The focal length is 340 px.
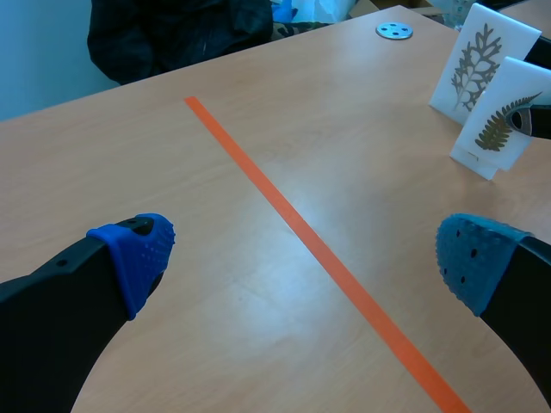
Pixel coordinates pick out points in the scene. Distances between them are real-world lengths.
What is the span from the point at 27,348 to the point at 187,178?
1.241 feet

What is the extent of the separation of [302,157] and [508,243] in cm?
37.7

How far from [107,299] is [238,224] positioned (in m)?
0.30

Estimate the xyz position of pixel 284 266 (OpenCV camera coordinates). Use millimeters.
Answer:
(6, 55, 354)

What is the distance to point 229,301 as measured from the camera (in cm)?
33.1

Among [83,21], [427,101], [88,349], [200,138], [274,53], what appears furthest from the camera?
[83,21]

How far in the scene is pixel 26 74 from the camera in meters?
0.86

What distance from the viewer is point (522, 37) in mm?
404

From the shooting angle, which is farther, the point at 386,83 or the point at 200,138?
the point at 386,83

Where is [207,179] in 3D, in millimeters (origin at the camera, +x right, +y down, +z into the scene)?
(-90, -43, 427)

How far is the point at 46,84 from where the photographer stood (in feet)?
2.95

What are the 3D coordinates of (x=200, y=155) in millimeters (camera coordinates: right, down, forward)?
(-105, -77, 452)

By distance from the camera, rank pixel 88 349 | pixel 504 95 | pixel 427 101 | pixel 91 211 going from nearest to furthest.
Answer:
pixel 88 349, pixel 504 95, pixel 91 211, pixel 427 101

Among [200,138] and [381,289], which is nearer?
[381,289]

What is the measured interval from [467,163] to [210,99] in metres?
0.38

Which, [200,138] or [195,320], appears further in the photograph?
[200,138]

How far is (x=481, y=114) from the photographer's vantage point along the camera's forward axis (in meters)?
0.38

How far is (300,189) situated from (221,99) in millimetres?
217

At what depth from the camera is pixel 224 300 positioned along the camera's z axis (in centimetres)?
33.1

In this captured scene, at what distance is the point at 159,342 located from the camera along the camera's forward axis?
1.010 feet

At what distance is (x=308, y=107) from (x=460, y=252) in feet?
1.47

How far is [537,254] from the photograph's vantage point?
0.08m

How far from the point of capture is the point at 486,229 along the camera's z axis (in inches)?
3.45
